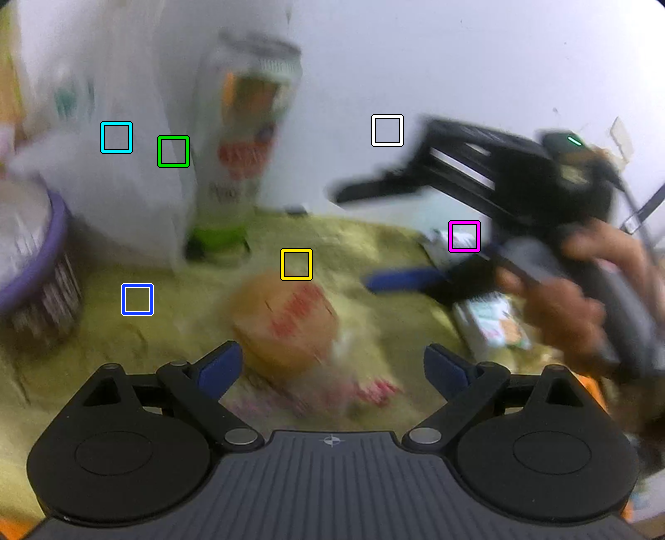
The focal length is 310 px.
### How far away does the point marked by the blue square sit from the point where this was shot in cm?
18.9 cm

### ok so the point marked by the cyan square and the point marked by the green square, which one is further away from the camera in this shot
the point marked by the green square

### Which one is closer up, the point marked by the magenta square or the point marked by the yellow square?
the point marked by the yellow square

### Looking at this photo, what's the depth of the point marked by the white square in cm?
25.0 cm

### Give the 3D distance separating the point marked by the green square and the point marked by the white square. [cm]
18.2 cm

